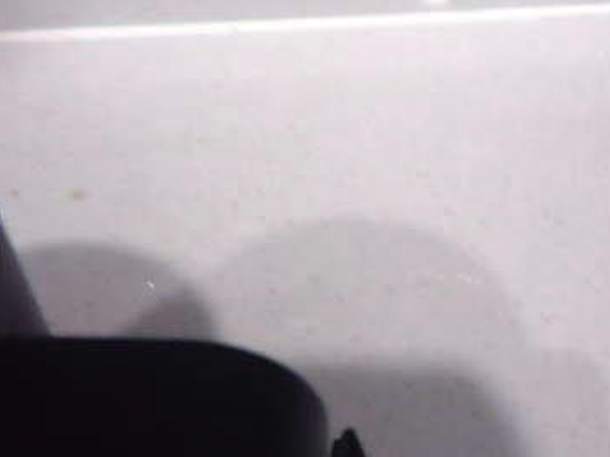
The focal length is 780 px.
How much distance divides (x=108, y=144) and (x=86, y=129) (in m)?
0.01

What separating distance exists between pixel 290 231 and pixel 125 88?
0.09 m

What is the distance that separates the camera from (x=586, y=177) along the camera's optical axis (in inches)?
9.46

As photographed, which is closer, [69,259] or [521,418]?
[521,418]

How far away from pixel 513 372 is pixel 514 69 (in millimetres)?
130

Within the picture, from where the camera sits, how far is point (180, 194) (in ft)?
0.78

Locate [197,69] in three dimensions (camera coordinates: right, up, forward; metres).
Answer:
(-0.038, 0.057, 0.280)

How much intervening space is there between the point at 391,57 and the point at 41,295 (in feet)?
0.48

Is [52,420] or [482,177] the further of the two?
[482,177]

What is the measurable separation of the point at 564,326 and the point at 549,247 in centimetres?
2.7

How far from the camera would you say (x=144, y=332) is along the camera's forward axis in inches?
8.10

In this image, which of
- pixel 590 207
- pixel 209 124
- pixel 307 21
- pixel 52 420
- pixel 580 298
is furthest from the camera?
pixel 307 21

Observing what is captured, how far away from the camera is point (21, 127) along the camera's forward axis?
25.9 cm

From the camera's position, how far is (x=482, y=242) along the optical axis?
0.732 ft

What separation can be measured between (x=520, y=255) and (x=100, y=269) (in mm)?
116

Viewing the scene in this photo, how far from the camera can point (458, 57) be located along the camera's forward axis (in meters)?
0.28

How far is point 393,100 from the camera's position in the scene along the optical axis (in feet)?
0.88

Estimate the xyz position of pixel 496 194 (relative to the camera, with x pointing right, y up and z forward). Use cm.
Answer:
(5.9, 1.0, 23.6)

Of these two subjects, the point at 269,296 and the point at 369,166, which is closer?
the point at 269,296

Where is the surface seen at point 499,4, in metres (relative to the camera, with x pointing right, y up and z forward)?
(0.077, 0.089, 0.299)

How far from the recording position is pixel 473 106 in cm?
26.5

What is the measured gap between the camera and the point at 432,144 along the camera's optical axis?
0.25 m

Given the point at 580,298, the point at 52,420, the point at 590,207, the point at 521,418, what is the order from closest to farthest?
the point at 52,420, the point at 521,418, the point at 580,298, the point at 590,207
